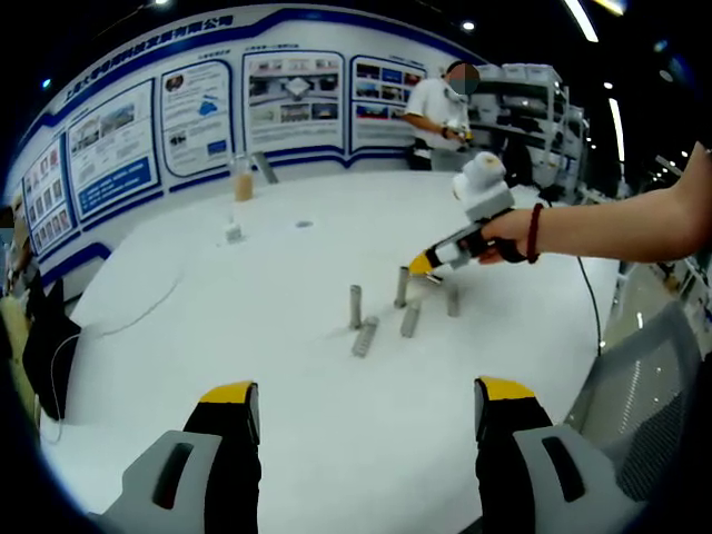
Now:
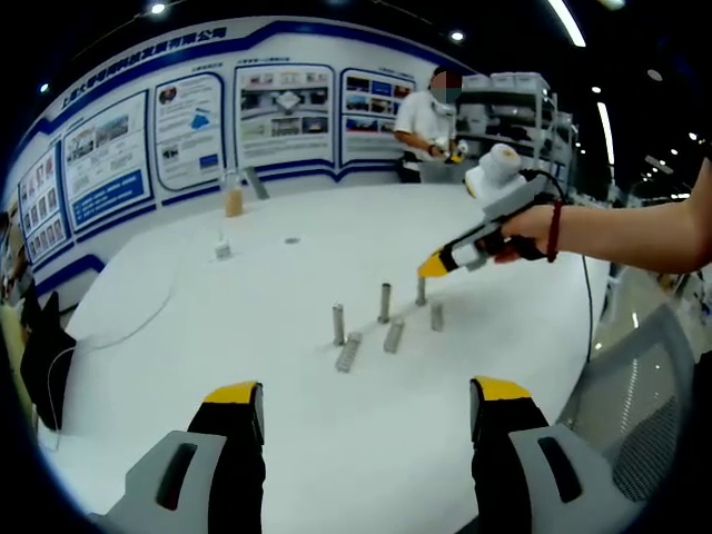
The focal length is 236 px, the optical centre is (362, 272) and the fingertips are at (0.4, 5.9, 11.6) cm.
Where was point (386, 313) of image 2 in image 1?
[403, 297]
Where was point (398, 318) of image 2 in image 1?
[415, 303]
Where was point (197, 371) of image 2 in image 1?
[203, 358]
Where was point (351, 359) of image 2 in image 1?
[367, 344]
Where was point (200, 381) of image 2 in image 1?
[206, 369]
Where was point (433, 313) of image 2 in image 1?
[449, 298]
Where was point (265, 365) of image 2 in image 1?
[273, 352]
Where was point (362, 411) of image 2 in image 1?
[377, 397]
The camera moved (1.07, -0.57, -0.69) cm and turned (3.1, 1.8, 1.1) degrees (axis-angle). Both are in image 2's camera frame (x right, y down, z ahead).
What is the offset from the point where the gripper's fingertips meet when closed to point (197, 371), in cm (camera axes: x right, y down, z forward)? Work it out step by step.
Same point in image 1: (203, 358)
Lens distortion: too large to triangulate
Estimated depth ≈ 22.2 cm
Right of the camera ≈ -20.4 cm
Down from the camera ≈ 12.2 cm
From the fingertips = (right, down, depth) − fingertips = (-20.4, 12.2, 22.2) − (0.4, 5.9, 11.6) = (-20.8, 6.3, 10.6) cm
Between the fingers? no
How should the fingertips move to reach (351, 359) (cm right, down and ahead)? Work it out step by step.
Same point in image 1: (367, 344)
Lens distortion: small
Without the rotation = (367, 344) rotated by (-3.1, -1.8, -1.1) degrees = (361, 358)
Shift in x = 361 − 351 = 10 px
Pixels from centre = 361 − 362 = -1 px
Depth = (focal length × move right − pixels from centre × move ahead) / shift = (236 × 1.07 − (-1) × (-0.69)) / 10 = (252.52 − 0.69) / 10 = 251.83 / 10 = 25.2 cm
Right of the camera ≈ -1.2 cm
Down from the camera ≈ 9.8 cm
From the fingertips = (right, down, depth) − fingertips = (-1.2, 9.8, 25.2) − (0.4, 5.9, 11.6) = (-1.6, 3.9, 13.6) cm
Between the fingers? no
